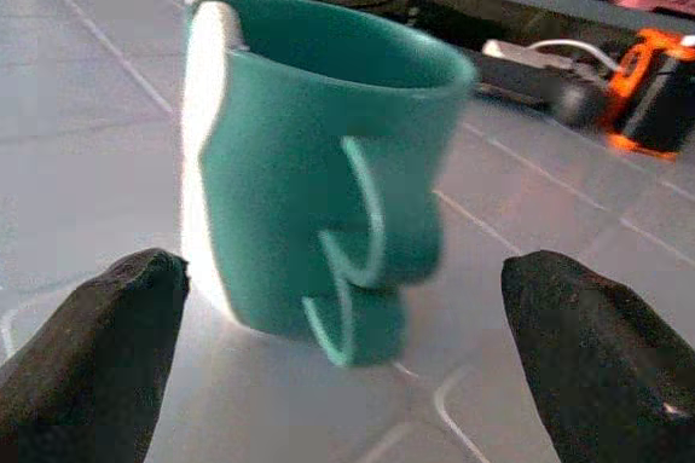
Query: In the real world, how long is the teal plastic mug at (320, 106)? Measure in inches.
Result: about 4.5 inches
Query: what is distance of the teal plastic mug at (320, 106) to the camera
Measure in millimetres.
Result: about 111 millimetres
